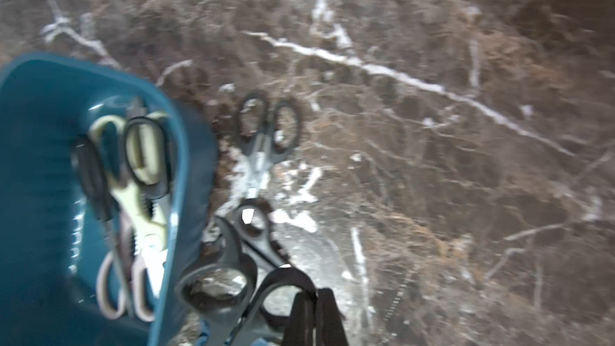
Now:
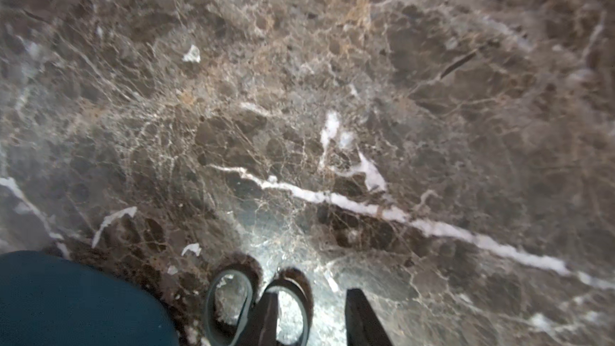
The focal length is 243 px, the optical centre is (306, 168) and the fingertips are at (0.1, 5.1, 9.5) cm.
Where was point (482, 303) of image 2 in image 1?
[399, 113]
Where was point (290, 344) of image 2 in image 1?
[285, 146]
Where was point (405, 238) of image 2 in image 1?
[359, 75]
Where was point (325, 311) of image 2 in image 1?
[309, 124]
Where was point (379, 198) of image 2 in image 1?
[345, 51]
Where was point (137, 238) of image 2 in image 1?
[189, 81]
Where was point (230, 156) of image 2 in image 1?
[256, 25]
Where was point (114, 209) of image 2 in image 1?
[175, 62]
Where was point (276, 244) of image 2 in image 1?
[282, 82]
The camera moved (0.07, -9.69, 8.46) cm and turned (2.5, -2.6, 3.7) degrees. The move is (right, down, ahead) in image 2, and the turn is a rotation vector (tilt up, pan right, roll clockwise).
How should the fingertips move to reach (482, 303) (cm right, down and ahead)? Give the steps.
In image 1: (399, 113)
Lens distortion: small, but non-square pixels can throw off triangulation
Depth by eye ≈ 11.3 cm
Right of the camera ≈ 8.2 cm
Down from the camera ≈ 5.9 cm
From the fingertips = (right, down, depth) - fingertips = (8.2, 5.9, 11.3) - (0.1, 5.1, 9.5) = (8.1, 0.8, 1.8) cm
Between the fingers? no
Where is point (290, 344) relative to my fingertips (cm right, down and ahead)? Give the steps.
In image 1: (285, 146)
Lens distortion: small
With the camera's turn undone = (285, 146) rotated by (-2.5, 2.6, -3.7) degrees = (295, 158)
Parallax in y = 158 - 344 = -186 px
Pixels from centre = 158 - 168 = -10 px
Depth = (focal length * move down - pixels from centre * move ahead) / parallax = (243 * (-9.69) - (-10) * 8.46) / (-186) = (-2354.67 - (-84.6)) / (-186) = -2270.07 / (-186) = 12.2 cm
Right of the camera ≈ -0.8 cm
Down from the camera ≈ 8.3 cm
From the fingertips = (right, down, depth) - fingertips = (-0.8, 8.3, 12.2) - (0.1, 5.1, 9.5) = (-0.9, 3.2, 2.7) cm
Between the fingers? no
